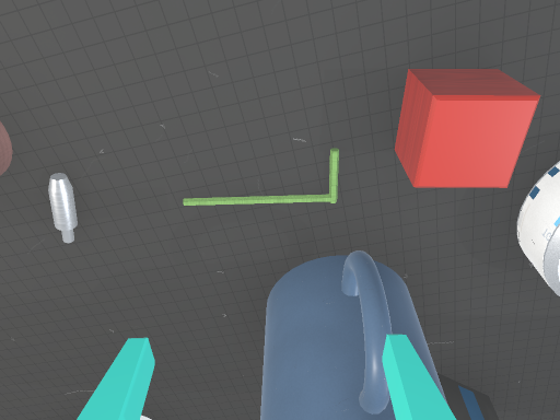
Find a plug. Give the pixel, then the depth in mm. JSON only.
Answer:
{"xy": [62, 206], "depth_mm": 199}

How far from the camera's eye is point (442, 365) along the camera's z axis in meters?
0.281

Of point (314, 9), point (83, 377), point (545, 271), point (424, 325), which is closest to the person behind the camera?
point (314, 9)

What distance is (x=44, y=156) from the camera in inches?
7.68

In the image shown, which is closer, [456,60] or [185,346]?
[456,60]

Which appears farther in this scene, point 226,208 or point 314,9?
point 226,208

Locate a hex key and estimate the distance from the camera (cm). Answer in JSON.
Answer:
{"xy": [279, 198], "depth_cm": 20.3}

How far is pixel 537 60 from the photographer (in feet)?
0.548

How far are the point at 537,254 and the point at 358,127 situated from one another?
0.105m

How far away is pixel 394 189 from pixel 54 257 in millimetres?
191

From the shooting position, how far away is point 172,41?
0.541 ft

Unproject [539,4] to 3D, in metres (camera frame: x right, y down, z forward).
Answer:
(0.100, -0.079, 0.156)

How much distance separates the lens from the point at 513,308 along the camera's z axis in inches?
9.79

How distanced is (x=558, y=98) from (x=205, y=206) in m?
0.169

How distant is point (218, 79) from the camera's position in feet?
0.568

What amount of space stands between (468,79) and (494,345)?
0.630 ft

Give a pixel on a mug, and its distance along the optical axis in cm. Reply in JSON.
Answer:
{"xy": [333, 340], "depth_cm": 18.0}

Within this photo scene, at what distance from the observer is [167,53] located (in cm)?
16.7

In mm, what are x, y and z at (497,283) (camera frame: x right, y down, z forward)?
(127, 43, 237)

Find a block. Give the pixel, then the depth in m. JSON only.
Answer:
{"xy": [463, 127], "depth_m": 0.145}

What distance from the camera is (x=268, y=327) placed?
22.2 centimetres
